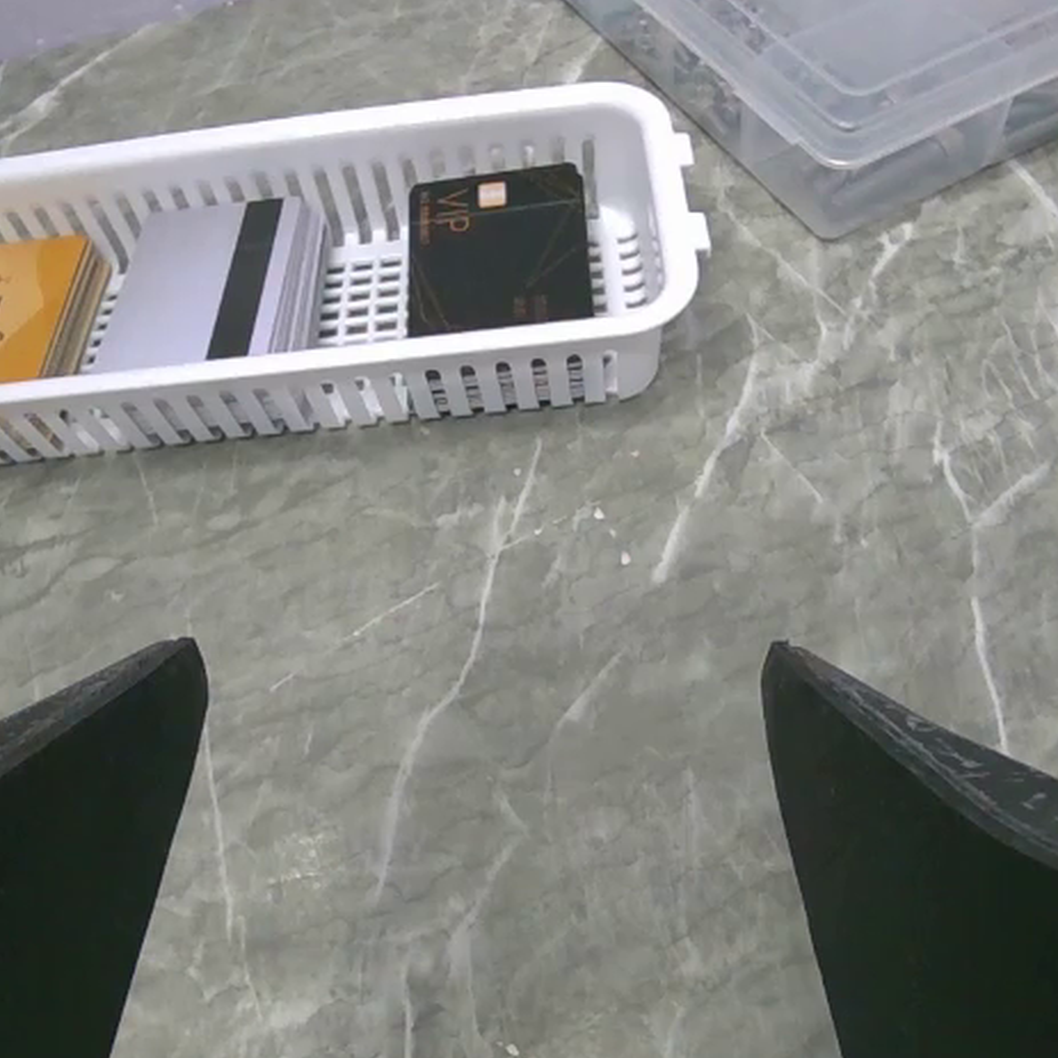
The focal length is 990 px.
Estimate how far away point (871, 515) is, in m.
0.260
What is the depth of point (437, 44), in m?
0.399
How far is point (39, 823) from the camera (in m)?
0.100
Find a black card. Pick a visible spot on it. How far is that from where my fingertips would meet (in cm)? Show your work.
Where the fingertips would meet: at (478, 663), depth ≈ 14.9 cm
Black card: at (497, 257), depth ≈ 29.7 cm
Ahead = object depth - fingertip depth = 29.7 - 14.9 = 14.8 cm
Right of the fingertips ≈ 0.0 cm
Down from the fingertips ≈ -10.5 cm
Distance = sqrt(ahead^2 + right^2 + down^2) = sqrt(14.8^2 + 0.0^2 + (-10.5)^2) = 18.1 cm
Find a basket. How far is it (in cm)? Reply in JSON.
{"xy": [341, 158], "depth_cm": 31.5}
